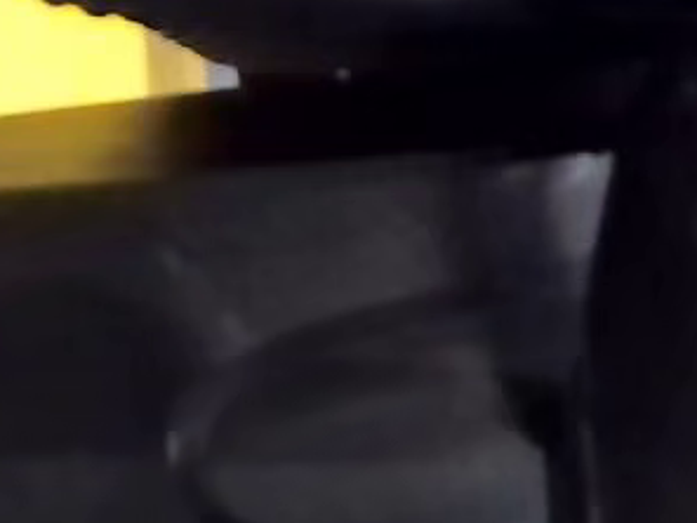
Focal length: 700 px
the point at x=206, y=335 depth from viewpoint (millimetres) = 90
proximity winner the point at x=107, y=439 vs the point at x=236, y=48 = point at x=236, y=48
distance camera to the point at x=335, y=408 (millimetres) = 93
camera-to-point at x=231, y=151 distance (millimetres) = 70
